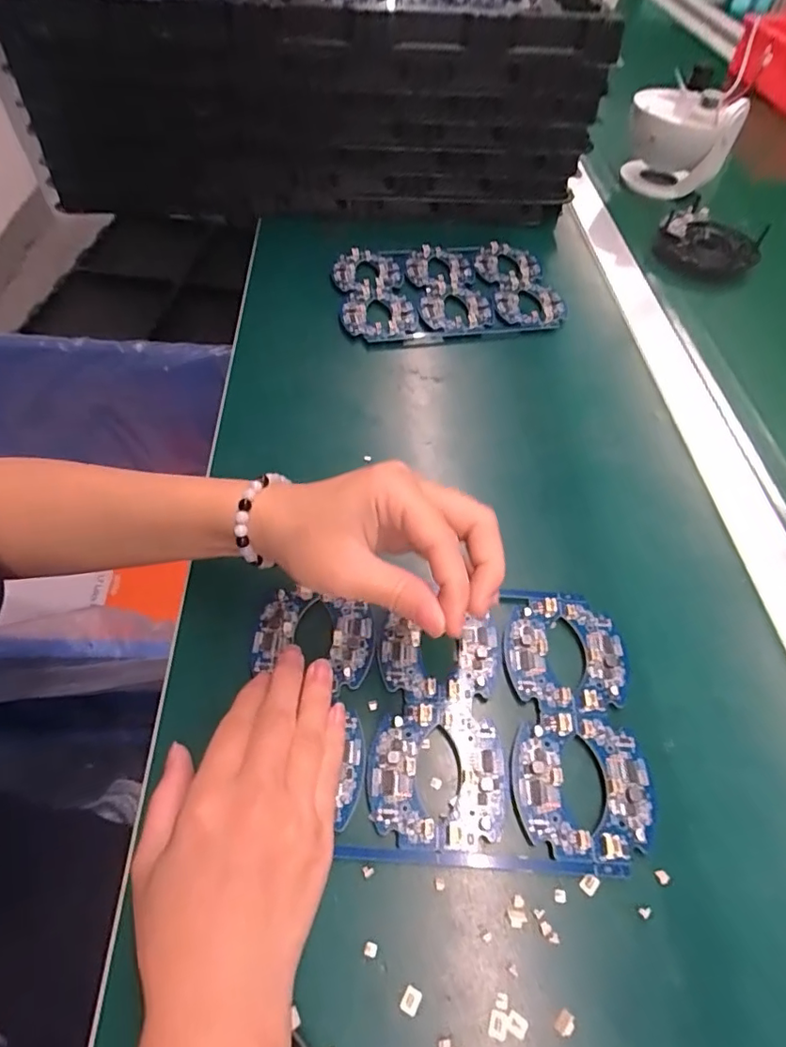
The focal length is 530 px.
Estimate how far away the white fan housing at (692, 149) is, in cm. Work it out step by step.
Opposite edges: (629, 117), (747, 117)
Actual size ≈ 14.2 cm
Apparent size = 747 - 629 = 118 px
Depth = focal length * actual size / apparent size = 530 * 14.2 / 118 = 63.8 cm
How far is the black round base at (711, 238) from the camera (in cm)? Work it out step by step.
Opposite edges: (660, 223), (758, 262)
Actual size ≈ 11.2 cm
Apparent size = sqrt((758 - 660)^2 + (262 - 223)^2) = 105 px
Depth = focal length * actual size / apparent size = 530 * 11.2 / 105 = 56.5 cm
